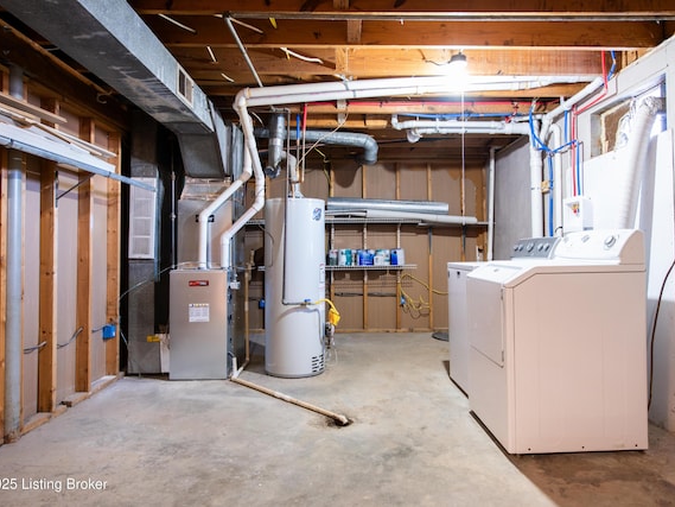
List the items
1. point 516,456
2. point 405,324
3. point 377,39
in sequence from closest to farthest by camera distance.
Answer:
point 516,456 → point 377,39 → point 405,324

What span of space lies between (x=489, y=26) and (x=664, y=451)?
8.55ft

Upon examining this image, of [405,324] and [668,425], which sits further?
[405,324]

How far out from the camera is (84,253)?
297cm

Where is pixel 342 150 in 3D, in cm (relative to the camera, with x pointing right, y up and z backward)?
(7, 134, -491)

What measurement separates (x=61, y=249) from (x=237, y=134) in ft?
5.80

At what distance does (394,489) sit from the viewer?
1678 mm

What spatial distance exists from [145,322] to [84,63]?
6.85ft

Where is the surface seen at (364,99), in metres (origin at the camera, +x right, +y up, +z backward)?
(0.25, 1.41, -3.46)

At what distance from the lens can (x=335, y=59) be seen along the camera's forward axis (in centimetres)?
268

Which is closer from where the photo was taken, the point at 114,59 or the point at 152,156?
the point at 114,59

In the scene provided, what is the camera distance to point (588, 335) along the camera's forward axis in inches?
73.4

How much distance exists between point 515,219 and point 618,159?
181cm

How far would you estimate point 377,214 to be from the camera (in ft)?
15.3

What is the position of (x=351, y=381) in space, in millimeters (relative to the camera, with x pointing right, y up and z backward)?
(122, -1058, -3130)

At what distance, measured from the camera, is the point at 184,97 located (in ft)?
8.50

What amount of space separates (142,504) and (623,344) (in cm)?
235

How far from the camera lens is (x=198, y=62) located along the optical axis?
2.72 meters

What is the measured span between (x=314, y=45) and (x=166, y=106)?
1.10 meters

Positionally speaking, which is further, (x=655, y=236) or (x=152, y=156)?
(x=152, y=156)

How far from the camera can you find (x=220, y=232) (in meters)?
3.45

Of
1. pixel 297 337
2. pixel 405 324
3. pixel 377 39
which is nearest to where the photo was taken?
pixel 377 39

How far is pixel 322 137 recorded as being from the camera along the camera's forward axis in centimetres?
390
